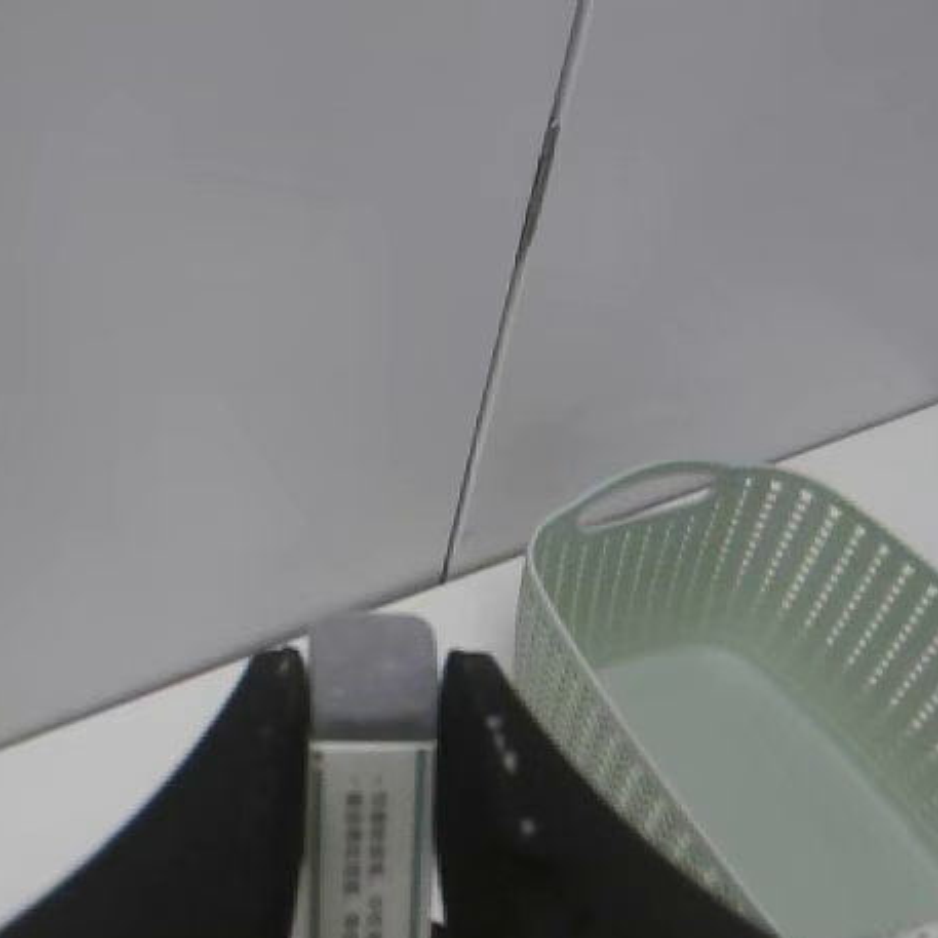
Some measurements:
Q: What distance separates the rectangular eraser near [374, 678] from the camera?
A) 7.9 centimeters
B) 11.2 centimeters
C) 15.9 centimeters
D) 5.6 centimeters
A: B
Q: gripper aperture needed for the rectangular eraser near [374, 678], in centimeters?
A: 1.4 centimeters.
